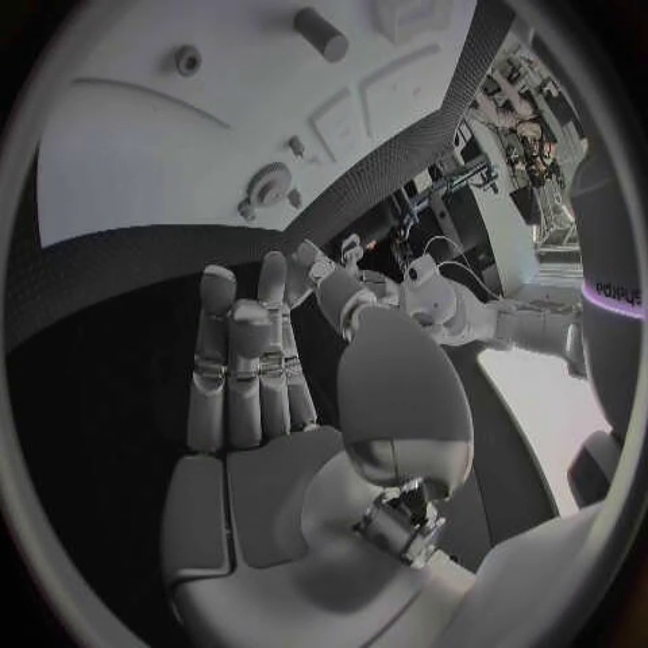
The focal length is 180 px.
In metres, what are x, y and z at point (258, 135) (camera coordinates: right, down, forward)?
(-0.058, -0.146, 0.135)

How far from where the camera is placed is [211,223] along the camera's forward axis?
0.203 metres

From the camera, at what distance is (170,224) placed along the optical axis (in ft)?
0.501

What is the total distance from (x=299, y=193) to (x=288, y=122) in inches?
4.76

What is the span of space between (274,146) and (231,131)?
58mm

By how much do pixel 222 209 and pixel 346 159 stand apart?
210 millimetres

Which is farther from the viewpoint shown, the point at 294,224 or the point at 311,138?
the point at 294,224

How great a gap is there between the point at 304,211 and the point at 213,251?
0.648ft

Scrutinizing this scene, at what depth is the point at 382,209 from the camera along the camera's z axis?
121.0cm

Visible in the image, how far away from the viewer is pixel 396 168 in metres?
0.389

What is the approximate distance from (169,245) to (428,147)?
59.0 centimetres

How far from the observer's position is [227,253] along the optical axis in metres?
0.306

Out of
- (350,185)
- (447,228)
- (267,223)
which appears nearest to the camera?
(267,223)

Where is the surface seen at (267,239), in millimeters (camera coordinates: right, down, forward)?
(-112, -149, 378)

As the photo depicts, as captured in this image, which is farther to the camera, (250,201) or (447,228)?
(447,228)

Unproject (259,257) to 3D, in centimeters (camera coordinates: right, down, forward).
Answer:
(-14.9, -13.5, 43.5)

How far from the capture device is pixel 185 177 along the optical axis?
4.71 inches

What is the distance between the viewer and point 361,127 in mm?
189

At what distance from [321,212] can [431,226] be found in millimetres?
889

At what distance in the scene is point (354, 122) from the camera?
0.569 ft

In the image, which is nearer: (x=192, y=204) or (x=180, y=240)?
(x=192, y=204)

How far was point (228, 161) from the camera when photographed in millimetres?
140

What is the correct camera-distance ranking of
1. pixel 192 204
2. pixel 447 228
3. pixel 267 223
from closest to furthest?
pixel 192 204
pixel 267 223
pixel 447 228
